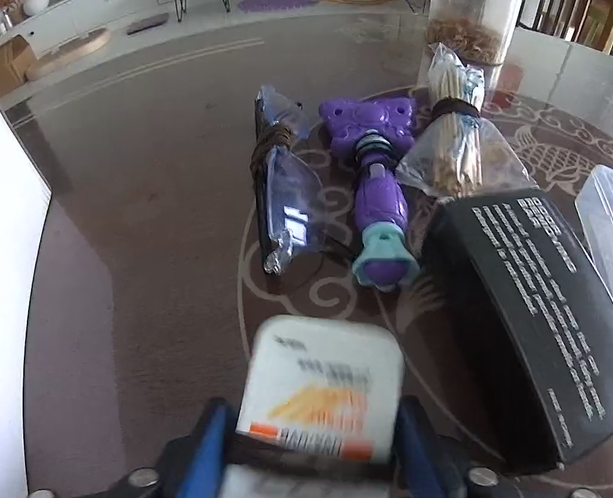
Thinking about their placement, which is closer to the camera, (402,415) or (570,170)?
(402,415)

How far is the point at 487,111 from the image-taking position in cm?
24.8

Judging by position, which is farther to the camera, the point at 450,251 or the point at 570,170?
the point at 570,170

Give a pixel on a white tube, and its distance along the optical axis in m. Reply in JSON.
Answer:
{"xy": [318, 376], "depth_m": 0.115}

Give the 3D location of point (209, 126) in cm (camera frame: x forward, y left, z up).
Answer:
(23.6, 6.5, 8.5)

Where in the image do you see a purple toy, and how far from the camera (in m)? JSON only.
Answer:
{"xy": [375, 181], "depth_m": 0.166}

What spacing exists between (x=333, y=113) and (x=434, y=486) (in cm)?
19.9

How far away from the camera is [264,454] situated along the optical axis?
0.099m

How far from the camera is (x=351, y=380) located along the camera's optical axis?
114 mm

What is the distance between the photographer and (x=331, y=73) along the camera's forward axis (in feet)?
0.905

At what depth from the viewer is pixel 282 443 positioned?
0.101 m

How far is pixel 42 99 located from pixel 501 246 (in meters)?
0.460

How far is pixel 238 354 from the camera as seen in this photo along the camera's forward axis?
142 millimetres

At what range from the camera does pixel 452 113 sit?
7.59 inches

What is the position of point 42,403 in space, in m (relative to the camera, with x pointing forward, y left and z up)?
(0.128, 0.125, -0.066)

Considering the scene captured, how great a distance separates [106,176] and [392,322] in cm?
19.6

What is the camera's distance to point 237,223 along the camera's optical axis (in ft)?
0.598

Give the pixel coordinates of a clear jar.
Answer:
(477, 2)

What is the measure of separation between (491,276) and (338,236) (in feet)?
0.249

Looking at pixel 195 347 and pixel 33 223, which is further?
pixel 33 223

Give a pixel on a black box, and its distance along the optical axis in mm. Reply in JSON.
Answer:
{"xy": [538, 329], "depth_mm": 108}
